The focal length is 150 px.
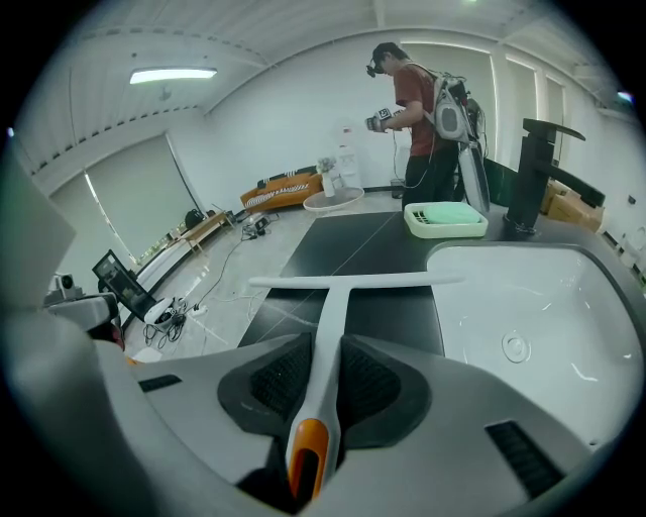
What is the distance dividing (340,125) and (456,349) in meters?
2.798

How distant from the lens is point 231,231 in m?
2.864

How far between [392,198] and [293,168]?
201.4cm

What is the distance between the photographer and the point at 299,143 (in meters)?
2.435

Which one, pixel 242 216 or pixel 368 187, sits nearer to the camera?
pixel 368 187

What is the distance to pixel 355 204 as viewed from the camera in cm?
123.7

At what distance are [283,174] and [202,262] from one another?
7.637 ft

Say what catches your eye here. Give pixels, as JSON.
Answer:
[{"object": "squeegee", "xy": [334, 303]}]

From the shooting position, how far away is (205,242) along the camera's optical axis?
283.9 cm

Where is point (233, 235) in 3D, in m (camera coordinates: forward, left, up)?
(2.660, 1.771, 0.453)

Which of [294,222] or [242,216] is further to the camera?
[242,216]

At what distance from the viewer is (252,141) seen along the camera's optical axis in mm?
2537

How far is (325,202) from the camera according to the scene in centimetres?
149.1

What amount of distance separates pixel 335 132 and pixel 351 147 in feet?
1.210

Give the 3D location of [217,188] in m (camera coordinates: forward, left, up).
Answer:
(3.033, 2.610, 1.717)

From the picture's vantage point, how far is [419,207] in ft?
0.814

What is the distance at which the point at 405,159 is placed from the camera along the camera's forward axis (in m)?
2.095

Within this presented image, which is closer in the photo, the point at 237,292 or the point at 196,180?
the point at 237,292
